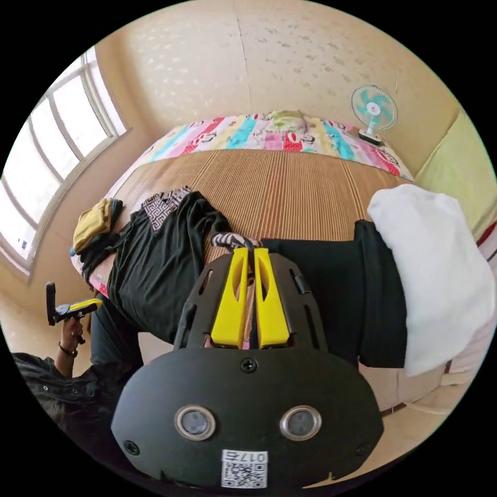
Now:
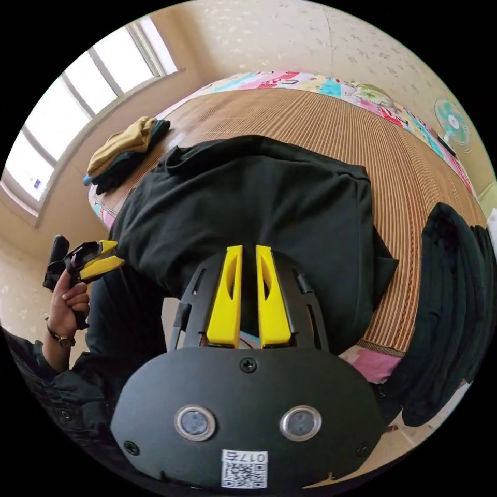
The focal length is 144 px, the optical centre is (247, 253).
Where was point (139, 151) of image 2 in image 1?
[106, 232]
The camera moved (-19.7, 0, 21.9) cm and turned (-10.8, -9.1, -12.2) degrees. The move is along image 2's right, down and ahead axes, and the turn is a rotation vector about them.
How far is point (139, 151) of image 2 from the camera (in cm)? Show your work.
Same point in image 1: (106, 232)
Lens distortion: too large to triangulate
Depth ≈ 30.7 cm
